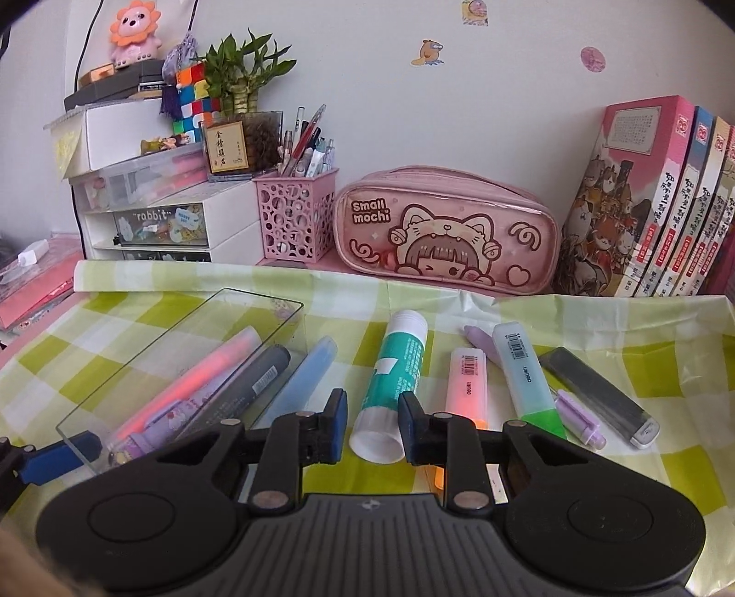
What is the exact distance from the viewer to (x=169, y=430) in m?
0.161

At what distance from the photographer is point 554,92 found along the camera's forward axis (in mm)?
275

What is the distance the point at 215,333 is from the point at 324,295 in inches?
3.96

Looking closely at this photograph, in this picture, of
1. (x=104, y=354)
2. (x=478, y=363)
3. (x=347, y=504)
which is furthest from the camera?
(x=104, y=354)

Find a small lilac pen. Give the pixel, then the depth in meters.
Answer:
(579,418), 0.174 meters

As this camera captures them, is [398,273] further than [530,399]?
Yes

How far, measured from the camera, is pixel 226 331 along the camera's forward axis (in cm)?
27.1

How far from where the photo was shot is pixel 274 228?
37.3cm

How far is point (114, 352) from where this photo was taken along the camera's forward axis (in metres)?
0.239

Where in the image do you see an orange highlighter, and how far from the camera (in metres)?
[466, 385], 0.191 metres

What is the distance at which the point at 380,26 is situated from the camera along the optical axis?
28.0cm

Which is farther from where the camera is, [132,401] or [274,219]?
[274,219]

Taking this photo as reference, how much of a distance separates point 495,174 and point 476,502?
374 millimetres

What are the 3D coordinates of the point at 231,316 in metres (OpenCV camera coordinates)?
(-0.125, -0.003, 0.291)

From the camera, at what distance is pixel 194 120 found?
32.4 cm

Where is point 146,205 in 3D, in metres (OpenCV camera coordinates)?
(-0.232, -0.117, 0.286)

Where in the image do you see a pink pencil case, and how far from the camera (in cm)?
[446,239], 31.0 cm

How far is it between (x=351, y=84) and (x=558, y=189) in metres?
0.269

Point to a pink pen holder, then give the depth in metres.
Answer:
[294, 220], 0.362 metres

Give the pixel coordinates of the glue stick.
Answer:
(395, 381)

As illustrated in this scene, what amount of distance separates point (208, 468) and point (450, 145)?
0.382m

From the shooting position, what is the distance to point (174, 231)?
29.4 centimetres

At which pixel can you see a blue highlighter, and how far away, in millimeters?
(303, 376), 212 millimeters
